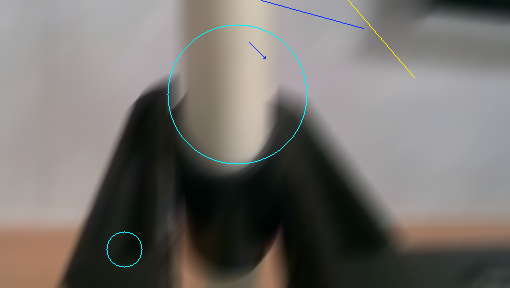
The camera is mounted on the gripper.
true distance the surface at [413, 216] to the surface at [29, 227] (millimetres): 717
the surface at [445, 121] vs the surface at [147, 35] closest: surface at [147, 35]
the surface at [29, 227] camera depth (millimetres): 669
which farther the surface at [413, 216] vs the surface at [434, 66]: surface at [413, 216]
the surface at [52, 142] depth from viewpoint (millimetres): 663
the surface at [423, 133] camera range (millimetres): 895
